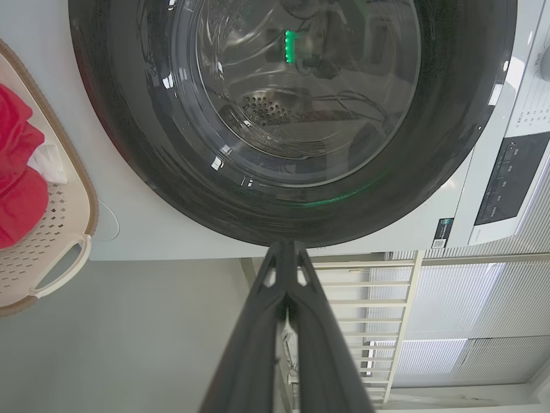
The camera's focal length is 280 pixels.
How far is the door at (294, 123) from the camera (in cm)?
34.0
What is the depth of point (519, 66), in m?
0.322
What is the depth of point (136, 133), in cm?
35.0
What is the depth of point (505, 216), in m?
0.473
